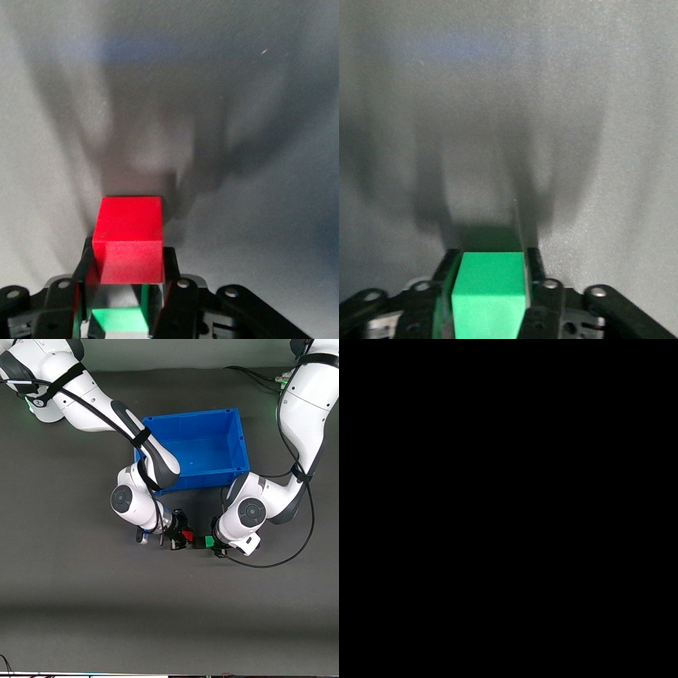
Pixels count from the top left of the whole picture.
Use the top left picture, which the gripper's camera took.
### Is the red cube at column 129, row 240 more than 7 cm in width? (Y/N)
N

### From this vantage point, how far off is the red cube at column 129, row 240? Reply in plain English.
Its depth is about 13.9 cm.

